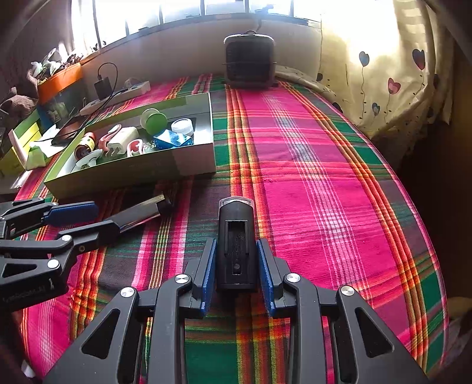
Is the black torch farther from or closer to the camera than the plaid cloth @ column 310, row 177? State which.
closer
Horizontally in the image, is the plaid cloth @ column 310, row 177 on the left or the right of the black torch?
right
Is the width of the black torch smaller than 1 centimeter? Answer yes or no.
no
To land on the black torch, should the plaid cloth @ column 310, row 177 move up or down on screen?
down
